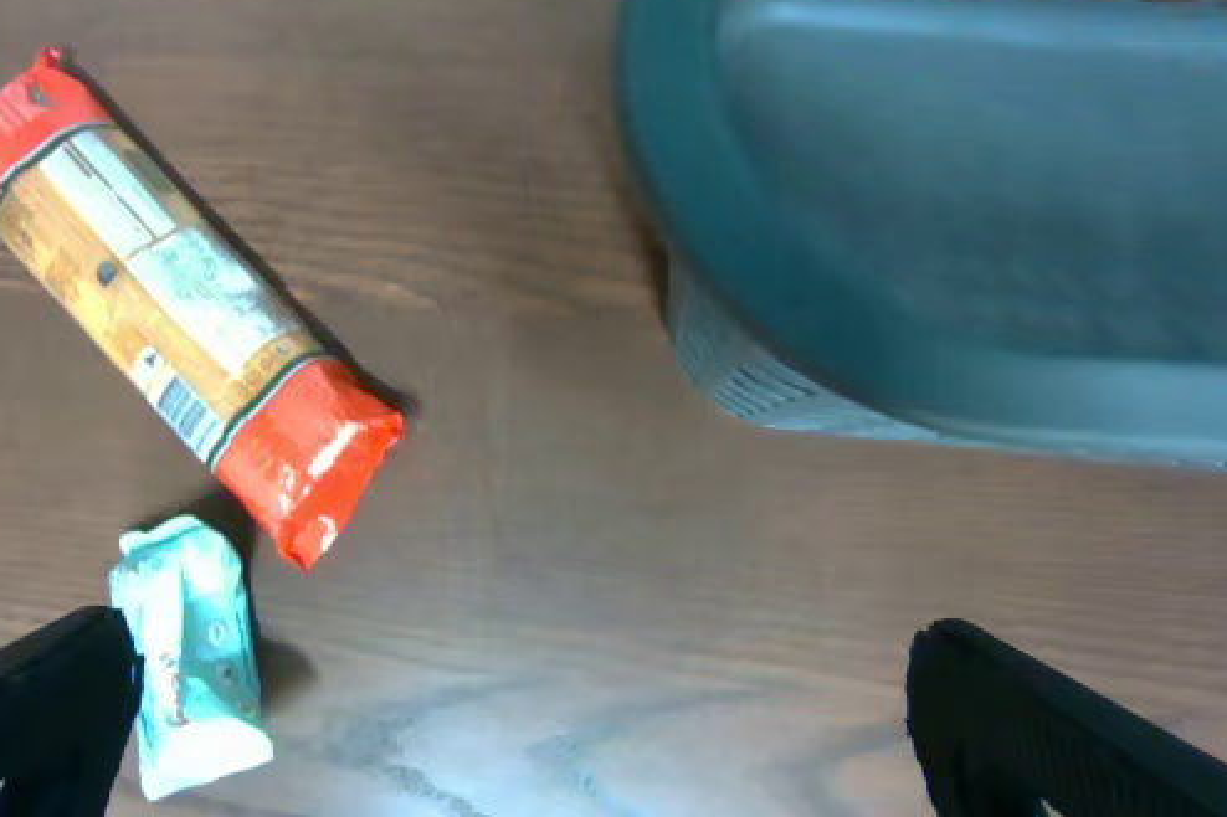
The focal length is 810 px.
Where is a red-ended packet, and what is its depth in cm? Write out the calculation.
Pixel: (259, 398)
Endpoints: (110, 356), (230, 247)
Apparent size = √((230 − 110)² + (356 − 247)²) = 162 px
Actual size ≈ 7.9 cm
Depth = focal length × actual size / apparent size = 810 × 7.9 / 162 = 39.5 cm
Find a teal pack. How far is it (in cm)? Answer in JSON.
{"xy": [177, 582], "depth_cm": 35.6}
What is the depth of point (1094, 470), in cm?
39.9
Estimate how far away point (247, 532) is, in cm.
40.2
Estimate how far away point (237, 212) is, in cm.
43.9
